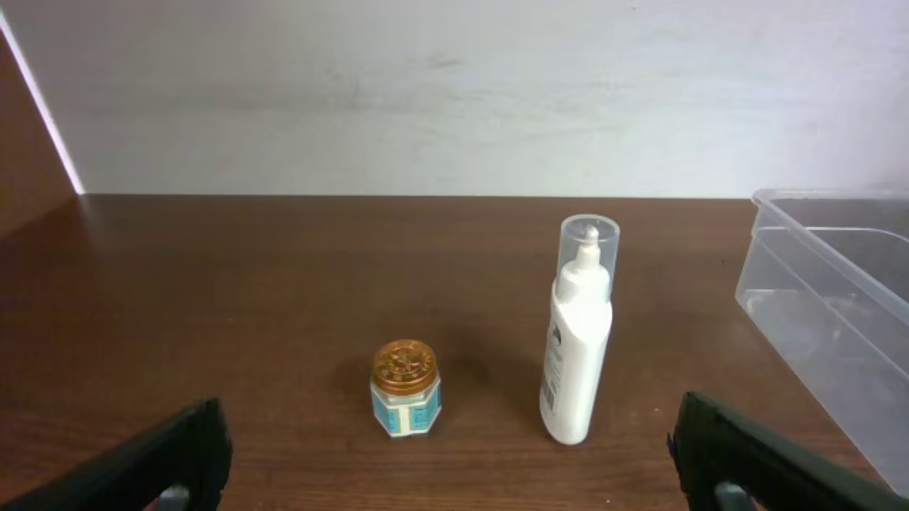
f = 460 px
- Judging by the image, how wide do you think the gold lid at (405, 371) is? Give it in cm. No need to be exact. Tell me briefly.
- The real-world width of the gold lid at (405, 371) is close to 4 cm.
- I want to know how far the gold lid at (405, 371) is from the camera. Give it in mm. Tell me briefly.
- The camera sees the gold lid at (405, 371) at a depth of 273 mm.
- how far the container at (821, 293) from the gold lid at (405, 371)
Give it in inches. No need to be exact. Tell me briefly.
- The distance from the container at (821, 293) to the gold lid at (405, 371) is 11 in.
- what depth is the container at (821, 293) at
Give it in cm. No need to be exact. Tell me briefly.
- From where the picture was taken, the container at (821, 293) is about 31 cm away.
